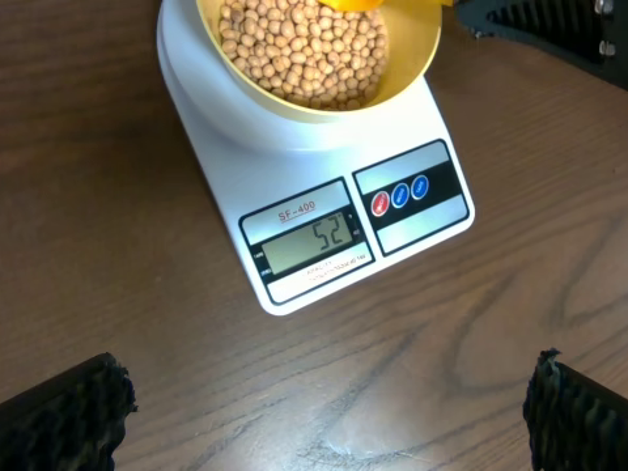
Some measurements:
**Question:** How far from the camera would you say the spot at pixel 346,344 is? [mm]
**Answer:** About 265 millimetres

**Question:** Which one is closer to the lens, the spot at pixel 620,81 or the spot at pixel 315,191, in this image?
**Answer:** The spot at pixel 620,81

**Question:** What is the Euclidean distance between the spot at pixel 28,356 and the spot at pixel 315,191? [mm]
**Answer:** About 180 millimetres

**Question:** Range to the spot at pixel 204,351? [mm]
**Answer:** About 249 millimetres

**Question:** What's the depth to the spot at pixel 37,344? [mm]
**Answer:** About 234 millimetres

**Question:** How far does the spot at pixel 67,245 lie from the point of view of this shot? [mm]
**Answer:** About 242 millimetres

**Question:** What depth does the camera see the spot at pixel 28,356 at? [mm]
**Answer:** About 232 millimetres

